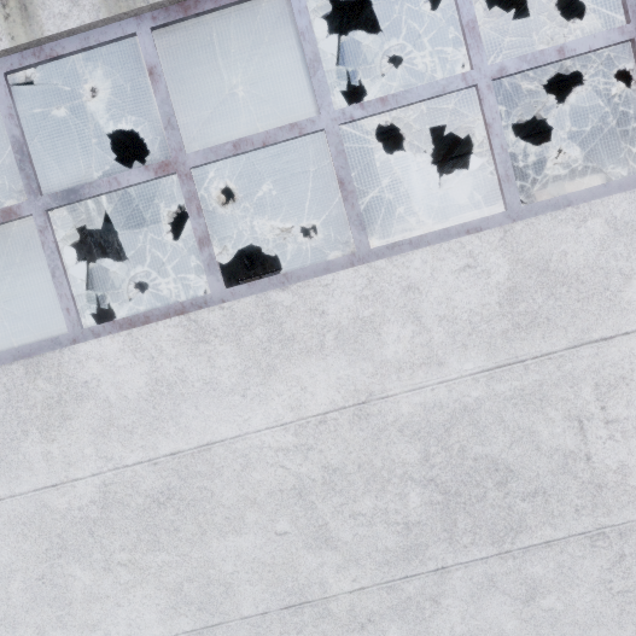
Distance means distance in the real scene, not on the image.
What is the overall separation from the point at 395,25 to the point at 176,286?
9902 millimetres

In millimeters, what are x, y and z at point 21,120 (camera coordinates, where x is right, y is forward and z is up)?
(-2171, 2758, 1438)

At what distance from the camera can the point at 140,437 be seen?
273 centimetres

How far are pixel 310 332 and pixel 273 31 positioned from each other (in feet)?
14.6

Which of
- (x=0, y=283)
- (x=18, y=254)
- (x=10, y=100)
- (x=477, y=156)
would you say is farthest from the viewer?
(x=477, y=156)

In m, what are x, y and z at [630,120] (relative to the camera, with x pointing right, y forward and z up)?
(10.24, 13.61, 6.47)

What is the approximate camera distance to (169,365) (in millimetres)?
2724

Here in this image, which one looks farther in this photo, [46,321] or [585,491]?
[46,321]

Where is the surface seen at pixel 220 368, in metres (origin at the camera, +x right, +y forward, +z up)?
(-0.71, 2.74, -0.37)

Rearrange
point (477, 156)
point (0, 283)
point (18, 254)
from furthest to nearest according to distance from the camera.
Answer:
point (477, 156) → point (18, 254) → point (0, 283)

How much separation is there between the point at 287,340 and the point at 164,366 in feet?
2.99

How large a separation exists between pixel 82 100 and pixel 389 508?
5692 mm

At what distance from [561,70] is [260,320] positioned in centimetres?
1167

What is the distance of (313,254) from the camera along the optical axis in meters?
18.9

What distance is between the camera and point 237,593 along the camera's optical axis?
9.09 ft

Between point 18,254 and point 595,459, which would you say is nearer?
point 595,459

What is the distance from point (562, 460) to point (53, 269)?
3.94 m

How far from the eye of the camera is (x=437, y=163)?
1414cm

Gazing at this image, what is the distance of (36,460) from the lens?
2.70 metres

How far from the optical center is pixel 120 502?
273 centimetres

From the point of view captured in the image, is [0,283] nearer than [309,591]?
No

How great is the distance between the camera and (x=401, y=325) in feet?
9.12

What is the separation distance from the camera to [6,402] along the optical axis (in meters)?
2.69
